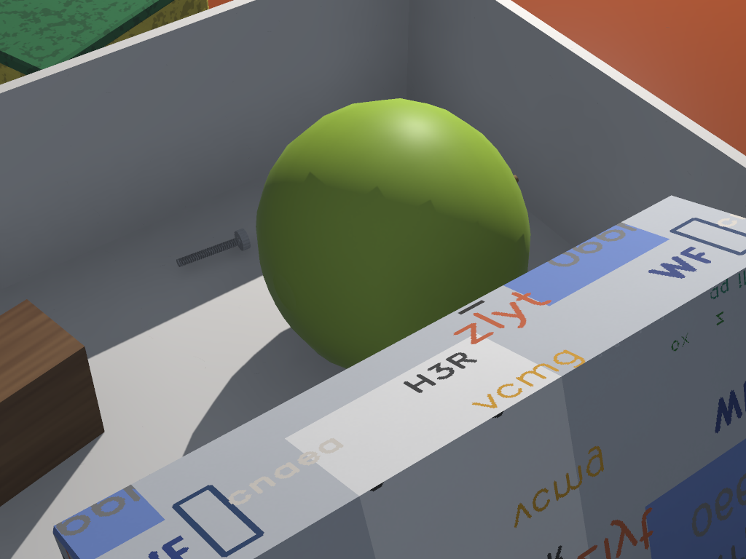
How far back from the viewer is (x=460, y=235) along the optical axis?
1.068ft

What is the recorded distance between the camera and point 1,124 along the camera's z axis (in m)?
0.37

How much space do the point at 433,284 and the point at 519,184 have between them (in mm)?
118

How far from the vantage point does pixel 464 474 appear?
0.25 metres

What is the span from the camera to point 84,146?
1.283 feet

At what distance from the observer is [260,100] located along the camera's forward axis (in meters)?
0.43

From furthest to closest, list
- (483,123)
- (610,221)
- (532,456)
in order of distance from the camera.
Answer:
(483,123), (610,221), (532,456)

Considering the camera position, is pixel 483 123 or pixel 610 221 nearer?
pixel 610 221

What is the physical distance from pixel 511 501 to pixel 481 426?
0.070 feet

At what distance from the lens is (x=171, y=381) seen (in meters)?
0.38

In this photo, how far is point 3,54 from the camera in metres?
0.44

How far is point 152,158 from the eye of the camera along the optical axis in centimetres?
41.1

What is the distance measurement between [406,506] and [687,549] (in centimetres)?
9.2

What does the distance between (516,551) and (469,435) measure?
34 mm

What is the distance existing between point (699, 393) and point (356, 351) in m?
0.10

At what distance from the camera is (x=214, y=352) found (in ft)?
1.26

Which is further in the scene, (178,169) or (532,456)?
(178,169)

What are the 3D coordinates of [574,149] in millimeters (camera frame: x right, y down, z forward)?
(65, -42, 398)

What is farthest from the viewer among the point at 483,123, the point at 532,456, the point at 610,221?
the point at 483,123

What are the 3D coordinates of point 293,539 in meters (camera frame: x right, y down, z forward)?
(-0.015, 0.048, 0.227)

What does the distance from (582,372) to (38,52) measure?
0.870 feet

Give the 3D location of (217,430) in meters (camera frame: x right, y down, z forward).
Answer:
(-0.046, 0.045, 0.363)
